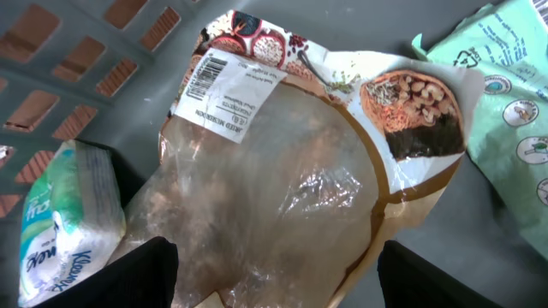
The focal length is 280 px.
### The bag @ (282, 188) stays where it is. Does the green pouch @ (505, 111) need to move up or down in the image to get there?
down

### Take the green pouch @ (505, 111) as the reference point: in the frame, is the tissue pack @ (64, 222) up or down from it?
down

### Tell me: does a rightward step of the gripper take it toward the green pouch @ (505, 111)? Return a boolean.
true

### To place the green pouch @ (505, 111) at the tissue pack @ (64, 222), which direction across the image would it travel, left or right?
left

### In the wrist camera image, does the bag @ (282, 188) need to be moved right or left to be at the green pouch @ (505, 111)?
right

### Will moving the gripper forward by 6 cm overshoot the tissue pack @ (64, 222) at the fingertips? Return a boolean.
true

